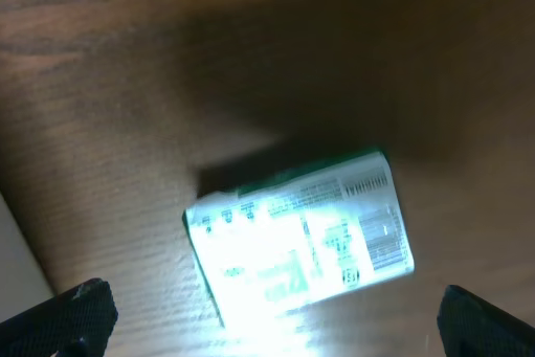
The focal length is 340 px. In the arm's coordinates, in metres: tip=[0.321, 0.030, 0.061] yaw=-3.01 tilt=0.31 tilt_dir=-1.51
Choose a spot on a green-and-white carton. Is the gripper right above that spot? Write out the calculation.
Green-and-white carton: pixel (298, 237)
Going straight down, the gripper lands at: (268, 258)
Error right in the image: about 0.012 m
Error up in the image: about 0.009 m
Image right, in the arm's axes = (cos(yaw), sin(yaw)) = (cos(-3.01), sin(-3.01)) = (-0.991, -0.131)
Image up, in the arm's axes = (-sin(yaw), cos(yaw)) = (0.131, -0.991)
Move = error right * image right + error up * image up = 0.012 * (-0.991, -0.131) + 0.009 * (0.131, -0.991) = (-0.011, -0.010) m
New position = tip + move = (0.321, 0.030) + (-0.011, -0.010) = (0.310, 0.020) m
Length of the move = sqrt((-0.011)^2 + (-0.010)^2) = 0.015 m
Lined up (within 0.02 m)? 0.015 < 0.02, so yes
